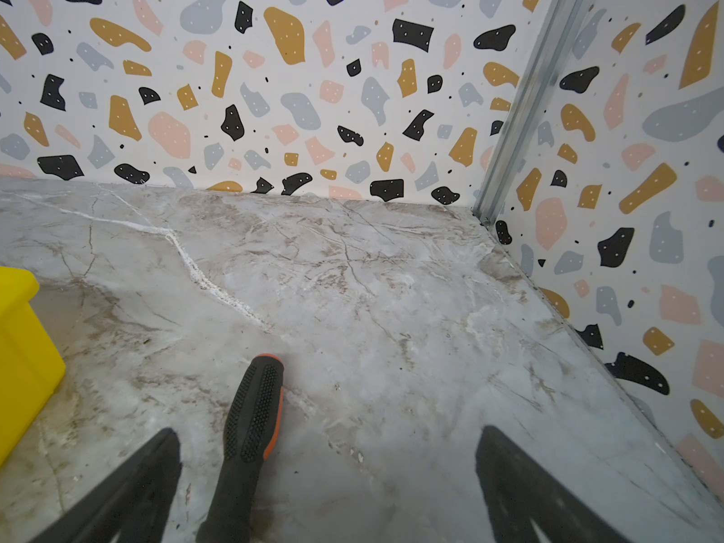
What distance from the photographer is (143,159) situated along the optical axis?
0.42 metres

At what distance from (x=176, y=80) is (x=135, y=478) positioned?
459 mm

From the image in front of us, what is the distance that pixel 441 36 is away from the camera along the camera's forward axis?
405 millimetres

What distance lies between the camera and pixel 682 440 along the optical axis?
29.2 centimetres

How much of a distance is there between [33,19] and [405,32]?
1.460 ft

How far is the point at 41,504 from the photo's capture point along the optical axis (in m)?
0.14

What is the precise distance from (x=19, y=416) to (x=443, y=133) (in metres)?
0.53

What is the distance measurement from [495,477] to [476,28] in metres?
0.48

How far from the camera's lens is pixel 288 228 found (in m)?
0.37

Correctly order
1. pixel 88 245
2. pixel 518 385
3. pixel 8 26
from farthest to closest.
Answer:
pixel 8 26 → pixel 88 245 → pixel 518 385

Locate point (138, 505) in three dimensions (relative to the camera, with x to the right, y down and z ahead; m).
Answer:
(-0.055, 0.054, 0.069)

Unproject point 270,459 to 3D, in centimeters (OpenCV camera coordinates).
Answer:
(-5.6, 10.6, 17.9)

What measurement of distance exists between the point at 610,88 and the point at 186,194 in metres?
0.53

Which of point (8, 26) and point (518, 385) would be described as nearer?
point (518, 385)

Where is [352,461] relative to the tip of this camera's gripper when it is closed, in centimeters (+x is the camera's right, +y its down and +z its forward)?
(0.5, 5.9, 9.3)

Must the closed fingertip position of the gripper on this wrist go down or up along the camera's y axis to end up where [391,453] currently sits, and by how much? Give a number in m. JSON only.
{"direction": "down", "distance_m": 0.057}

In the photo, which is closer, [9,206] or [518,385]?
[518,385]

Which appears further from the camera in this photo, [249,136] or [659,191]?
[249,136]

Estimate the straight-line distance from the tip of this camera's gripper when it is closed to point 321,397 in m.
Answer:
0.13

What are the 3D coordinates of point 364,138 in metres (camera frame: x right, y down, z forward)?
(0.001, -0.187, 0.457)

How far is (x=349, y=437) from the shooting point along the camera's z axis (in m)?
0.20

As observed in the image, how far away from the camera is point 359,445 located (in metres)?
0.20

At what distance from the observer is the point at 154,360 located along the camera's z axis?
21.0cm

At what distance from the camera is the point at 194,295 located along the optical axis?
26.4cm

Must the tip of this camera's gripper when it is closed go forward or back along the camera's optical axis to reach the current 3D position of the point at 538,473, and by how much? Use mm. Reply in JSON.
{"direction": "back", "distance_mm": 17}

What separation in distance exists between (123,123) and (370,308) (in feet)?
1.38

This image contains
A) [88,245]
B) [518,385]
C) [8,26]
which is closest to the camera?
[518,385]
